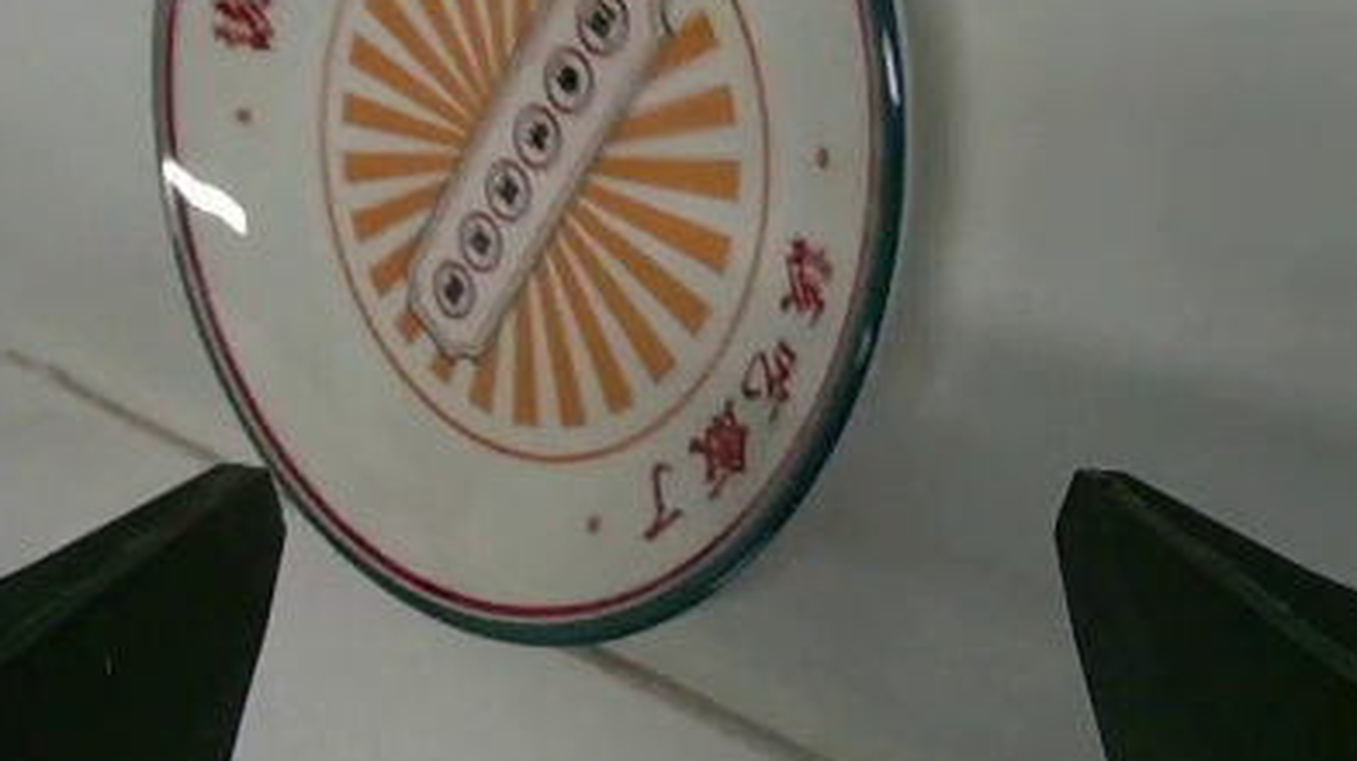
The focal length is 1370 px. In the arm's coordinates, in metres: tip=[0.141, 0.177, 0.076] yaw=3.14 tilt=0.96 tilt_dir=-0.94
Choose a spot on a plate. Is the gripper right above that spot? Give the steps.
Plate: at (531, 60)
Going straight down, the gripper lands at: (1000, 385)
Error right in the picture ≈ -0.097 m
Error up in the picture ≈ 0.052 m
Picture right, in the arm's axes = (cos(yaw), sin(yaw)) = (cos(3.14), sin(3.14)) = (-1.000, 0.002)
Picture up, in the arm's axes = (-sin(yaw), cos(yaw)) = (-0.002, -1.000)
Move = error right × picture right + error up × picture up = -0.097 × (-1.000, 0.002) + 0.052 × (-0.002, -1.000) = (0.097, -0.052) m
Goal = tip + move = (0.141, 0.177) + (0.097, -0.052) = (0.238, 0.125) m
Distance to move = √(0.097² + (-0.052)²) = 0.110 m
Lined up (within 0.02 m)? 0.110 ≥ 0.02, so no
